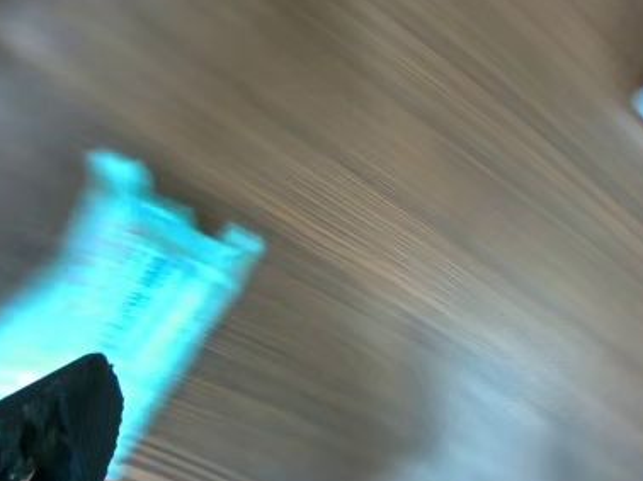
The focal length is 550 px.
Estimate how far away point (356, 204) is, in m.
0.322
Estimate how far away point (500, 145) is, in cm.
37.3
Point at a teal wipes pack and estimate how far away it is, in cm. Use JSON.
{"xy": [140, 286], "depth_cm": 23.8}
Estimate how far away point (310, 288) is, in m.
0.308
